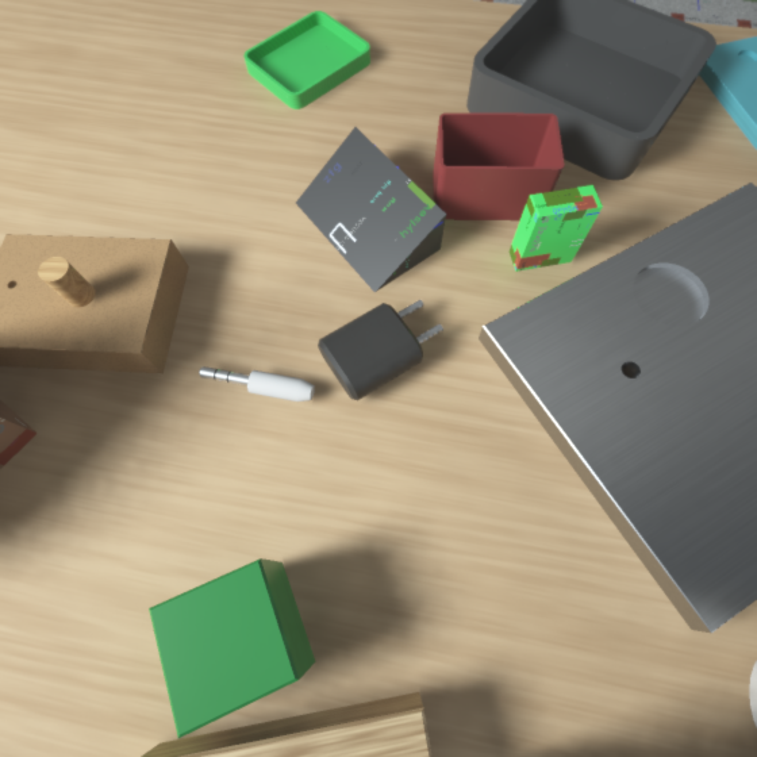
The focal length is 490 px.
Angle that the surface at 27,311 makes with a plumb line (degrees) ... 90
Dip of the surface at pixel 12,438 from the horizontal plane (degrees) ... 90
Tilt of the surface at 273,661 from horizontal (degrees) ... 0
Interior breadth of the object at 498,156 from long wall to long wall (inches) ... 1.6
